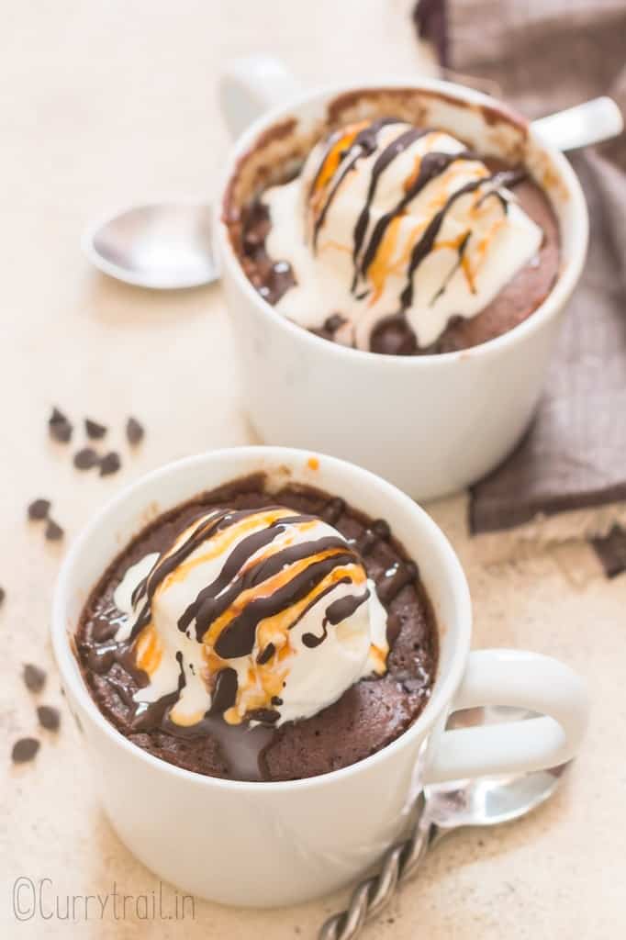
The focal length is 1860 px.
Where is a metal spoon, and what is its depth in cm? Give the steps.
Location: (188, 226)
Edges: (94, 263), (620, 117)
Size in the image = √((620 - 94)² + (263 - 117)²) = 546 px
Real size ≈ 15.9 cm
Distance from the camera = focal length · real size / size in the image = 1860 · 15.9 / 546 = 54.2 cm
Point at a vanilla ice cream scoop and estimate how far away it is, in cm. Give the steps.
Location: (395, 232)
Edges: (267, 238), (538, 227)
Size in the image = √((538 - 267)² + (238 - 227)²) = 271 px
Real size ≈ 6.8 cm
Distance from the camera = focal length · real size / size in the image = 1860 · 6.8 / 271 = 46.7 cm
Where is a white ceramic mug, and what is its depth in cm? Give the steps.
Location: (339, 800)
Edges: (79, 721), (583, 703)
Size in the image = √((583 - 79)² + (721 - 703)²) = 504 px
Real size ≈ 10.6 cm
Distance from the camera = focal length · real size / size in the image = 1860 · 10.6 / 504 = 39.1 cm
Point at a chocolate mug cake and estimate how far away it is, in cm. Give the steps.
Location: (260, 634)
Edges: (76, 640), (434, 632)
Size in the image = √((434 - 76)² + (640 - 632)²) = 358 px
Real size ≈ 7.5 cm
Distance from the camera = focal length · real size / size in the image = 1860 · 7.5 / 358 = 39.0 cm
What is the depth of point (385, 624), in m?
0.41
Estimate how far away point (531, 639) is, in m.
0.47
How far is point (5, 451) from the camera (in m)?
0.50
